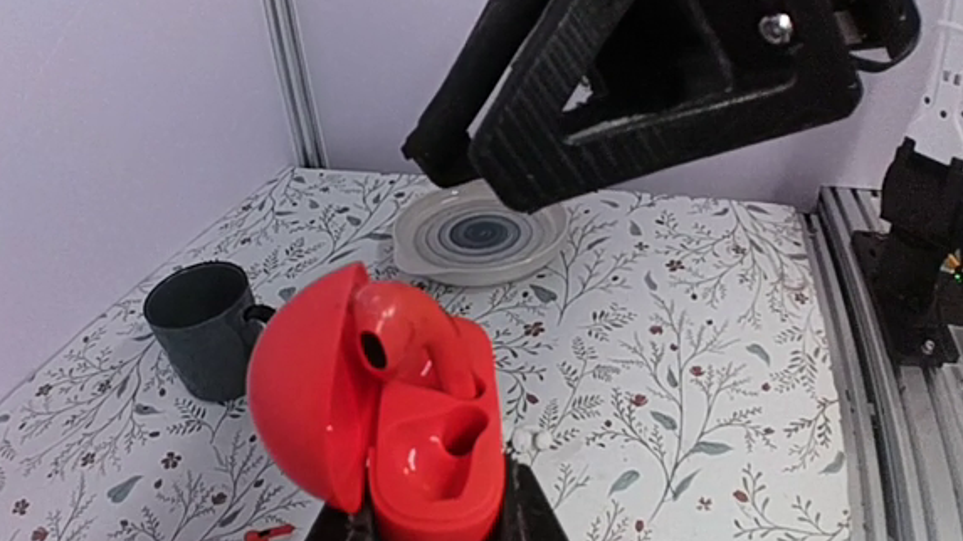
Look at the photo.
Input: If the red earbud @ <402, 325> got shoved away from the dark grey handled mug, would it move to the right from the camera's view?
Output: Yes
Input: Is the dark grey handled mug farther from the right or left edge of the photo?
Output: Right
